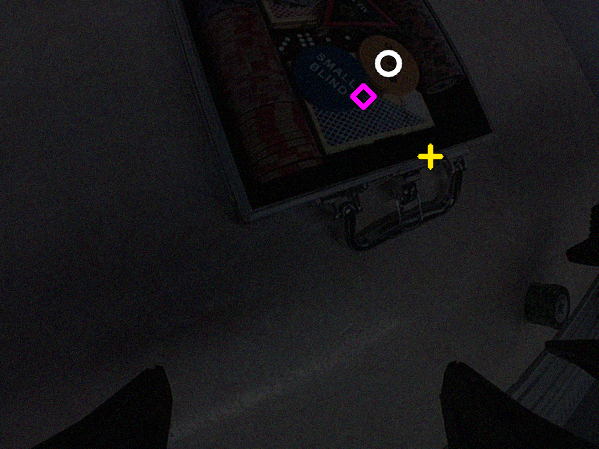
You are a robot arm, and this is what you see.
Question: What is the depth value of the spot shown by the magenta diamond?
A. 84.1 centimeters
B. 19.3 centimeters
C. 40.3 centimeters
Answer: B. 19.3 centimeters

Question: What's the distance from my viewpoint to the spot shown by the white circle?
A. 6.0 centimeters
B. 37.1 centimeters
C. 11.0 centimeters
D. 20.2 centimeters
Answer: D. 20.2 centimeters

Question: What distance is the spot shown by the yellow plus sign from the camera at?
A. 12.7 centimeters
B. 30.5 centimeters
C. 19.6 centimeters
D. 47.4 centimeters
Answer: C. 19.6 centimeters

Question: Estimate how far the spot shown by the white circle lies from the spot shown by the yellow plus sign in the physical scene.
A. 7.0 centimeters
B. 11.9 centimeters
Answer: A. 7.0 centimeters

